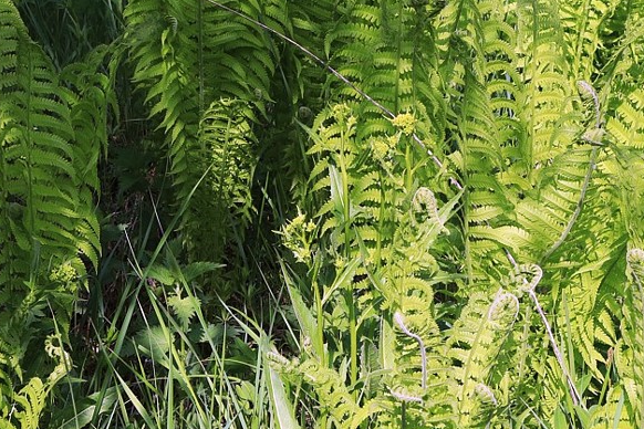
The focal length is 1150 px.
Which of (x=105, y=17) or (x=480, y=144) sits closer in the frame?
(x=480, y=144)

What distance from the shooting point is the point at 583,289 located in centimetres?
214

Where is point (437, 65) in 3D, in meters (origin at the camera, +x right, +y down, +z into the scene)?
(0.24, -0.31, 2.37)

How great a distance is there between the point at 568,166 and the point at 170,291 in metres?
0.99

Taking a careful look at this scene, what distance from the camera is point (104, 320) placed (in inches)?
96.6

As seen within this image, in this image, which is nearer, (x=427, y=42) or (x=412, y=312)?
(x=412, y=312)

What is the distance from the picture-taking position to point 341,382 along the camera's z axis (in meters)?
1.86

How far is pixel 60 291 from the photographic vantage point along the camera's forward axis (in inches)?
79.6

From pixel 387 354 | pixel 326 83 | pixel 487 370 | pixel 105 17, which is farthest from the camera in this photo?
pixel 105 17

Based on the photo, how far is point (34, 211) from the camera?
2.06 meters

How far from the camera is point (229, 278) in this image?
262 cm

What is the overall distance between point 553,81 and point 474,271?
0.40 m

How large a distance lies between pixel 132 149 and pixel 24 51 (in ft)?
2.61

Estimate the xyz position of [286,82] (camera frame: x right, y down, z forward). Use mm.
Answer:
(-85, -313, 2703)

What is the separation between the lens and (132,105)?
2947 mm

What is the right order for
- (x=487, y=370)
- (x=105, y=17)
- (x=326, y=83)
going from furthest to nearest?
(x=105, y=17) → (x=326, y=83) → (x=487, y=370)

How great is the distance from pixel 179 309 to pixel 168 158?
49 centimetres

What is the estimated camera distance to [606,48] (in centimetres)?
284

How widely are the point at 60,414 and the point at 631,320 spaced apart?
107 centimetres

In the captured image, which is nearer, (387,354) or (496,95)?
(387,354)

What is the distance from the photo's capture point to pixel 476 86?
2.21 metres

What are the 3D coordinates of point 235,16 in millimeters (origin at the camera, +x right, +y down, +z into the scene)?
(-193, -441, 2538)

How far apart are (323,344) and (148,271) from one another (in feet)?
1.40
